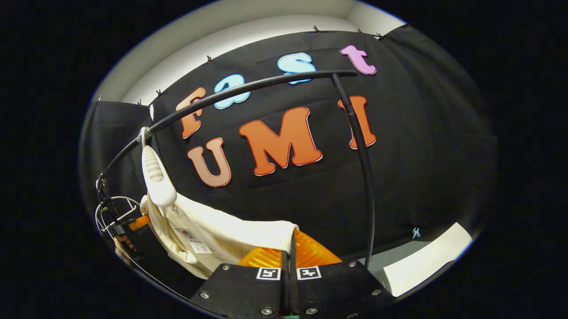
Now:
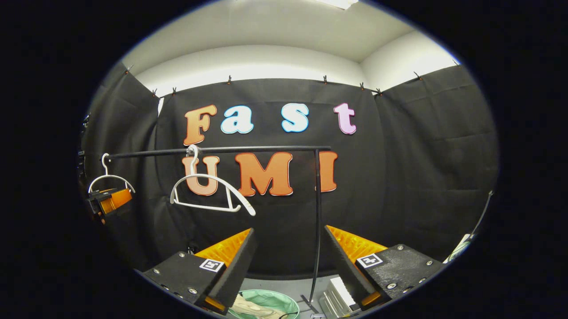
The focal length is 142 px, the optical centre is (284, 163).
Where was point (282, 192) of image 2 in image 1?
[309, 159]
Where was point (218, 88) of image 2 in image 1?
[200, 70]
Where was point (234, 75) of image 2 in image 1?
[213, 54]
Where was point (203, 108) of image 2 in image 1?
[191, 95]
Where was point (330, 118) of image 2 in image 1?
[341, 61]
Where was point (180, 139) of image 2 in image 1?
[179, 134]
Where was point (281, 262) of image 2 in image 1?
[328, 244]
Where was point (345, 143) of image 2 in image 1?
[369, 85]
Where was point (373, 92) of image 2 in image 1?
[375, 36]
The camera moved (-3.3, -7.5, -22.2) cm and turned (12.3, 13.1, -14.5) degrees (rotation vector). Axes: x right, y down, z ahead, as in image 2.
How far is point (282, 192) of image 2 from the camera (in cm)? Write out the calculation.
Match in image 1: (309, 159)
Lens distortion: small
With the camera's turn undone = (309, 159) rotated by (-12.3, -13.1, 14.5) degrees = (273, 192)
Shift in x = 273 - 282 = -9 px, too small to triangulate
Depth ≈ 90.7 cm
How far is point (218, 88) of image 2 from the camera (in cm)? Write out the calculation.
Match in image 1: (200, 70)
Lens distortion: too large to triangulate
Depth ≈ 94.8 cm
